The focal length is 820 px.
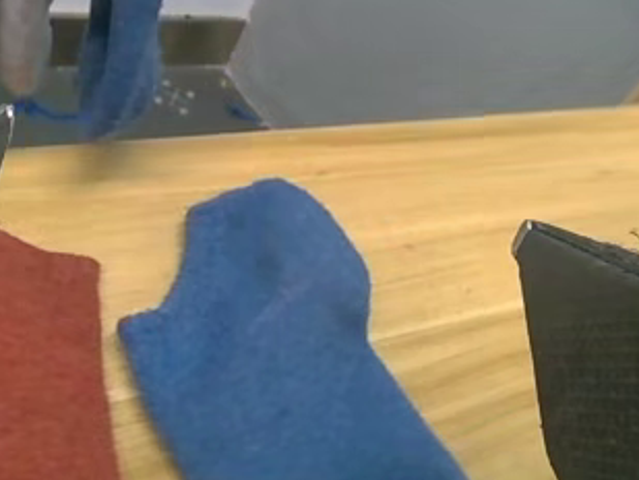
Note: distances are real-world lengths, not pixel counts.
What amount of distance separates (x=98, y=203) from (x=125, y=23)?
0.078 m

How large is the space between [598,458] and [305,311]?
20.3cm

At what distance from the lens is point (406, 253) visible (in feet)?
1.104

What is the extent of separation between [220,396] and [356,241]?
9.7cm

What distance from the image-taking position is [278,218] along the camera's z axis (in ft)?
1.019

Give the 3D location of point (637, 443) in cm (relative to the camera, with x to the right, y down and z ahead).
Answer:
(3.1, 2.0, 8.6)

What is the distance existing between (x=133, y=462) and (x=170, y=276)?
0.073m

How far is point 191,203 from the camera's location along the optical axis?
31.9 centimetres

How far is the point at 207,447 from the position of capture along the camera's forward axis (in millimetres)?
251

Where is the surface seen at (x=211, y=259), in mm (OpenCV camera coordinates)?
(-40, 7, 297)

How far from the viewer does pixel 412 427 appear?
0.277 metres

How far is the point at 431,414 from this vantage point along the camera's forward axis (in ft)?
0.953

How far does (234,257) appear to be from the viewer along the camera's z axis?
0.981 feet

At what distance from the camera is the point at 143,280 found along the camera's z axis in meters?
0.290

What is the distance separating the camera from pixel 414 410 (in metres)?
0.282

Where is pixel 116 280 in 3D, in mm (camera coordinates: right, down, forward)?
(-72, 14, 286)

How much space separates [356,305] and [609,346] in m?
0.208
